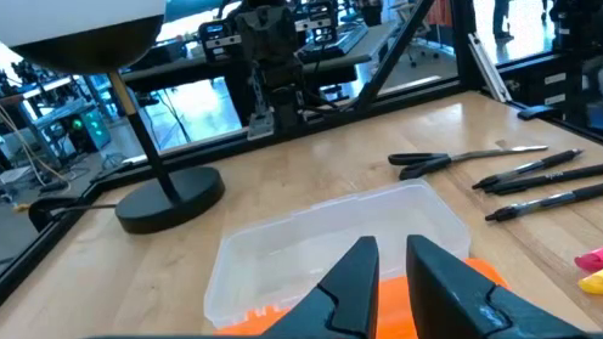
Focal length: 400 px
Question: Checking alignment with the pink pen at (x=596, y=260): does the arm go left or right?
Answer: It's right for the pink pen at (x=596, y=260).

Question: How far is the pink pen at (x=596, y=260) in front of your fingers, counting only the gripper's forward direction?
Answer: Roughly 15.8 cm.

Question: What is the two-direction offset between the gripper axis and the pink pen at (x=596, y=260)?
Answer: The gripper should go 17.2 cm right and 10.2 cm down.

